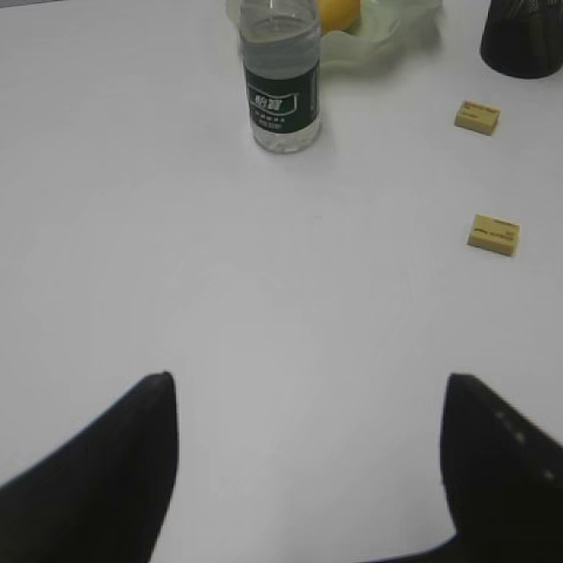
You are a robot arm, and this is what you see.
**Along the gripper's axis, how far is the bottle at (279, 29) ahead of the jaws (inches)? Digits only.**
13.1

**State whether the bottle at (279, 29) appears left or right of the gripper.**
left

